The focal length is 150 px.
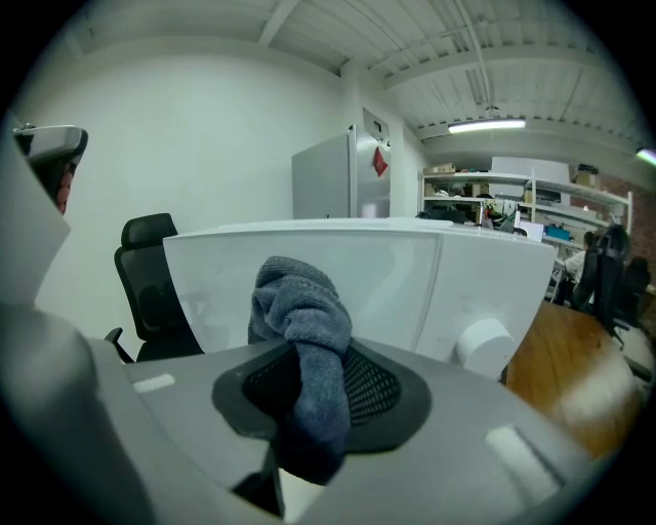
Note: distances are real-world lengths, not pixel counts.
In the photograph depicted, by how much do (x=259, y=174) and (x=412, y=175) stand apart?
254.0cm

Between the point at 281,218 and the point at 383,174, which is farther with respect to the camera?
the point at 281,218

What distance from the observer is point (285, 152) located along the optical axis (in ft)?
3.440

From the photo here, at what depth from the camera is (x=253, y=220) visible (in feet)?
3.393

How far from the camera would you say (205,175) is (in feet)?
2.501

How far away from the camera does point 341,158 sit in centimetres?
74.4

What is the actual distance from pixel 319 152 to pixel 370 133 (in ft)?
2.871

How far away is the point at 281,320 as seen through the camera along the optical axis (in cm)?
9.7

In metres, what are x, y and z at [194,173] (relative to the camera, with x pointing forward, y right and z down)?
(0.713, -0.835, -0.542)

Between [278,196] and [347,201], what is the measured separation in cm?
60.7

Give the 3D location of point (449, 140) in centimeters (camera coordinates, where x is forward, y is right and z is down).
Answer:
(209.7, 240.2, -234.3)

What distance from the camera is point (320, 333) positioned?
0.083 meters

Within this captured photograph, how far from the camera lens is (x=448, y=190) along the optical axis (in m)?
2.544

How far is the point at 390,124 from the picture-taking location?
142.0 cm

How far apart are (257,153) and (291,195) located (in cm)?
40.8

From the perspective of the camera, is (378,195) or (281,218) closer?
(378,195)

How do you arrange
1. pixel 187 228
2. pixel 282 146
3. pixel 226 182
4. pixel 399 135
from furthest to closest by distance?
1. pixel 399 135
2. pixel 282 146
3. pixel 226 182
4. pixel 187 228
